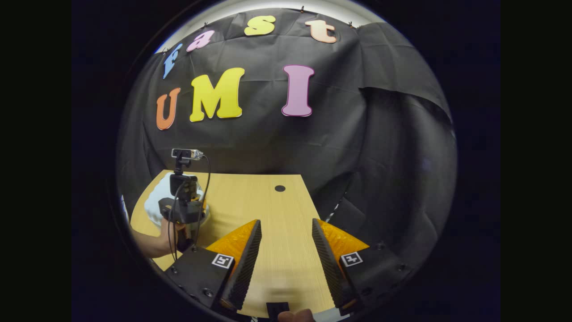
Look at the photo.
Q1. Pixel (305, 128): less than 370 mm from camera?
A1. No

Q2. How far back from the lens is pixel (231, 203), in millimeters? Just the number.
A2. 623

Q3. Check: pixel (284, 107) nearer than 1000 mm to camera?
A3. Yes

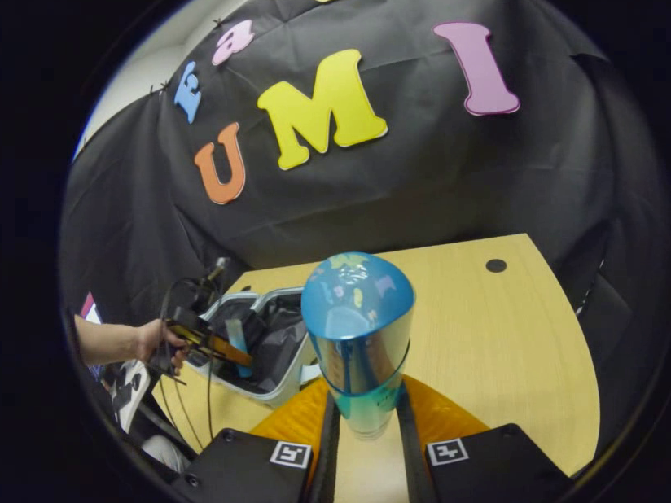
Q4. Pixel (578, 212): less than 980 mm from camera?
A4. Yes

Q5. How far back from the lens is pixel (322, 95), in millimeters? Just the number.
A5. 622

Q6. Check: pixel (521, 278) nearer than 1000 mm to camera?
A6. Yes

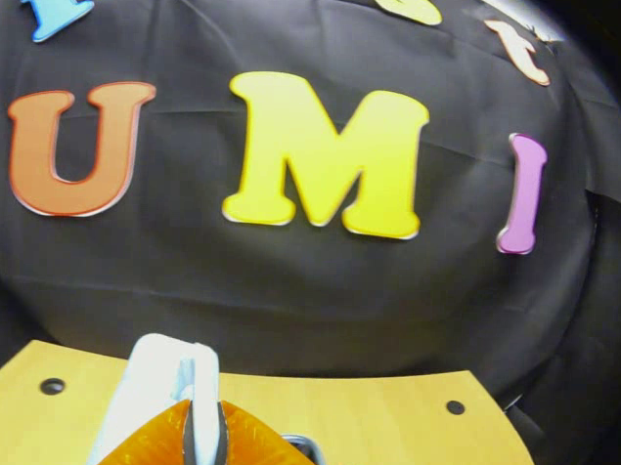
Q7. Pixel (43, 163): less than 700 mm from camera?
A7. Yes

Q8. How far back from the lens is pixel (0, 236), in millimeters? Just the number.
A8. 371

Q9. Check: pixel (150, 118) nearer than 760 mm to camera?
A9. Yes

